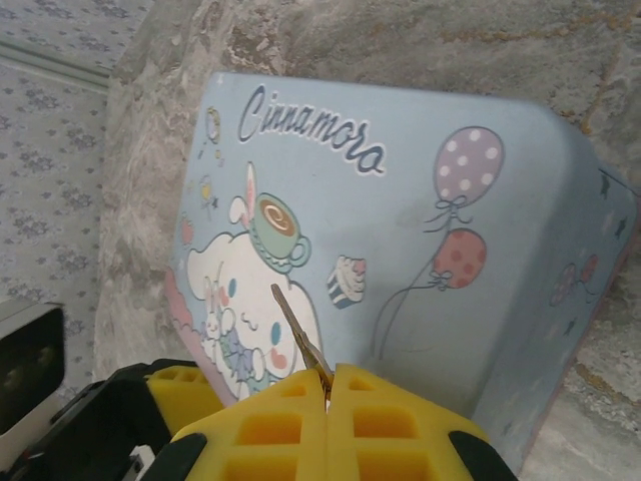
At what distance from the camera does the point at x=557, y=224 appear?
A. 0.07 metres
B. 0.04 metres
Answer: A. 0.07 metres
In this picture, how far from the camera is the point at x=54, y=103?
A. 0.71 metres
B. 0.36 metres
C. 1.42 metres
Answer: A. 0.71 metres
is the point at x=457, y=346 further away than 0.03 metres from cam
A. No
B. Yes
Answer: B. Yes
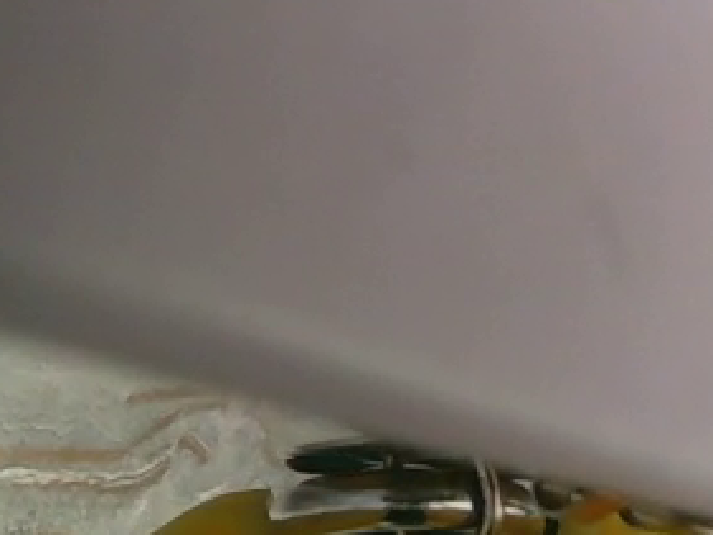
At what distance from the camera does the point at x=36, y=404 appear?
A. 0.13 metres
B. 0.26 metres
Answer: A. 0.13 metres
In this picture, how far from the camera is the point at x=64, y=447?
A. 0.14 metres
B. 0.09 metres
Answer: A. 0.14 metres
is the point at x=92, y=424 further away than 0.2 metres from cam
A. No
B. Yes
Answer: A. No
